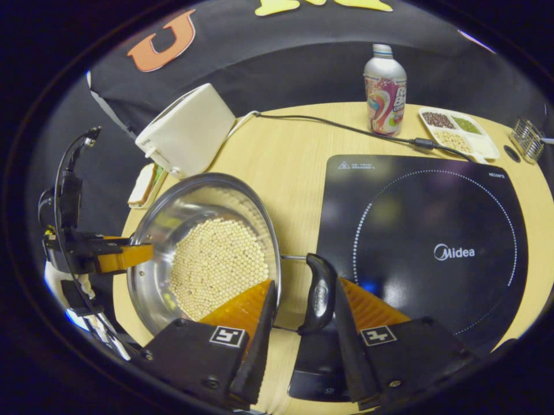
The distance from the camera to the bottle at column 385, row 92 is 19 cm.
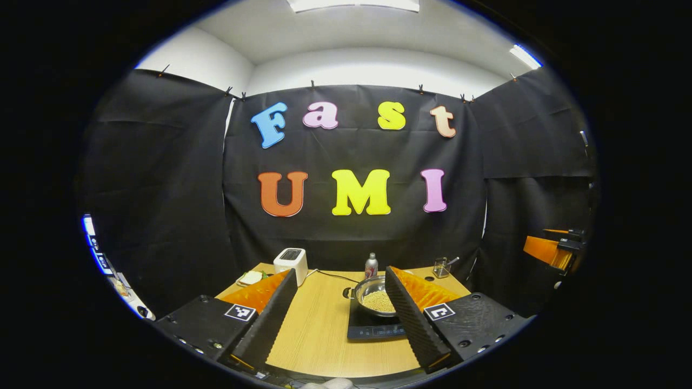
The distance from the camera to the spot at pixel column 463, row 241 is 83 cm.
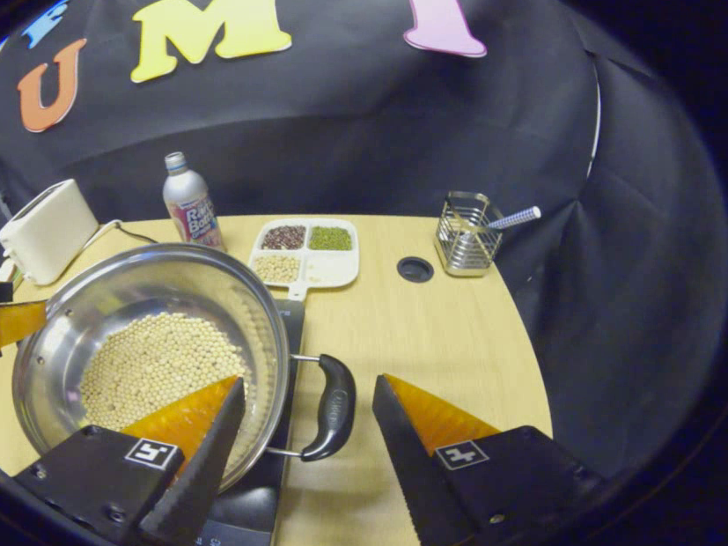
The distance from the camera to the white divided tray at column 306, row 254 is 39 cm.
